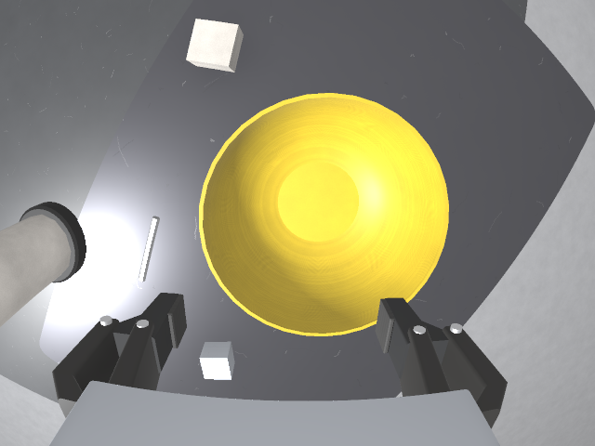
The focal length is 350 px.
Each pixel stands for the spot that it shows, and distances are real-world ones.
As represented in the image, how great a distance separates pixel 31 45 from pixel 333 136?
0.337 m

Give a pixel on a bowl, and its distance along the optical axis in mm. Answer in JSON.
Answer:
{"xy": [323, 214], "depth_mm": 328}

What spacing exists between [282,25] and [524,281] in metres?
1.286

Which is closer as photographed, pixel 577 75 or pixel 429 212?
pixel 429 212

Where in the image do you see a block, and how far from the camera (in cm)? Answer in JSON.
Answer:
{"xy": [215, 45], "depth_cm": 25.2}

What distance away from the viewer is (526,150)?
0.321 m

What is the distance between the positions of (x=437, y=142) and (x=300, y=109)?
147 millimetres

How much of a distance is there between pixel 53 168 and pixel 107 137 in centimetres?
7.8

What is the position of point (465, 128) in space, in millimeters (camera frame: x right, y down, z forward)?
(166, -92, 313)

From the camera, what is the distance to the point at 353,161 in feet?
1.021

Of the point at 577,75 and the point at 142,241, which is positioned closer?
the point at 142,241

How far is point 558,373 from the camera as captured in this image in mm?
1304

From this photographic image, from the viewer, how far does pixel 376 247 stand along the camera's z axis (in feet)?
1.054

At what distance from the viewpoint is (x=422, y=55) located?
292 mm

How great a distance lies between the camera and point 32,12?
0.257 metres

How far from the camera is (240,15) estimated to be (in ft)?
0.909

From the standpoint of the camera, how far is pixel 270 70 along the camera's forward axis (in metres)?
0.293

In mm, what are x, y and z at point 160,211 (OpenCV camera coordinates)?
(-133, -11, 326)

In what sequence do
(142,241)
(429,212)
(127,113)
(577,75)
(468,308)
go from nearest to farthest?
(429,212), (127,113), (142,241), (468,308), (577,75)
